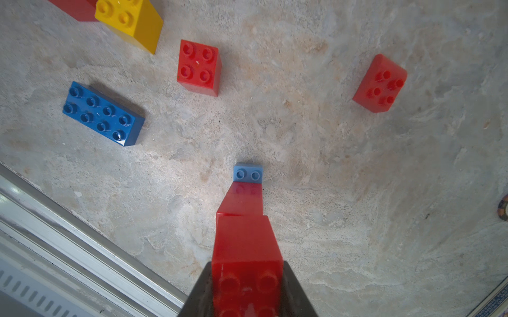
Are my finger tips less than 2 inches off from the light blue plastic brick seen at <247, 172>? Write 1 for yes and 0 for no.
0
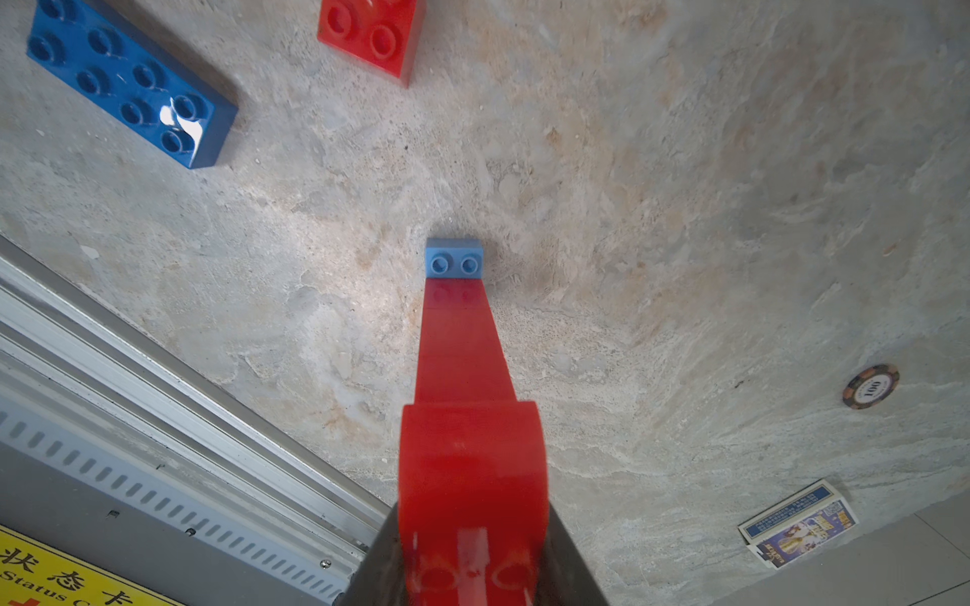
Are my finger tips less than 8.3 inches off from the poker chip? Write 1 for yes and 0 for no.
0
